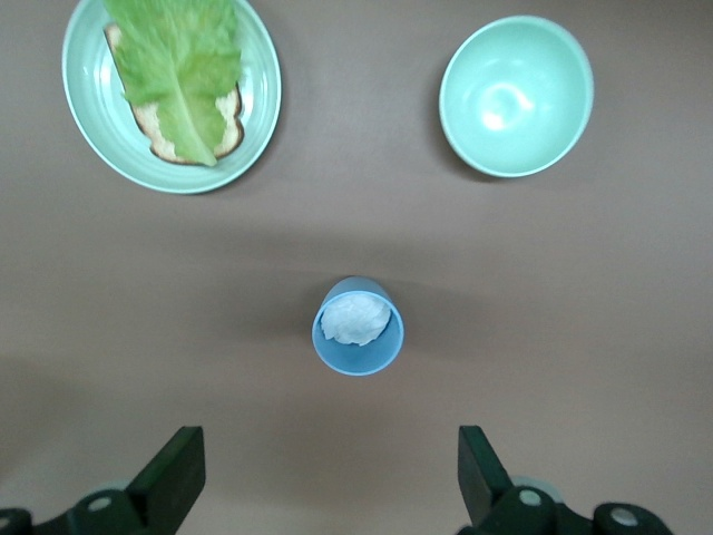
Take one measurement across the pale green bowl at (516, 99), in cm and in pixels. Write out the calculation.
Real size ≈ 13.5 cm
Opposite edges: (463, 43), (569, 149)
Apparent size = √((569 − 463)² + (149 − 43)²) = 150 px
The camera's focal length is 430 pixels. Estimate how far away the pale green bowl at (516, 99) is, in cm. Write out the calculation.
Distance = focal length × real size / apparent size = 430 × 13.5 / 150 = 38.7 cm
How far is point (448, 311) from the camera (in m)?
0.482
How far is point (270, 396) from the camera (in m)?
0.500
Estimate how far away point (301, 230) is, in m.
0.457
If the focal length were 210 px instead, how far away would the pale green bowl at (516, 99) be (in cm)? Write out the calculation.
Distance = focal length × real size / apparent size = 210 × 13.5 / 150 = 18.9 cm
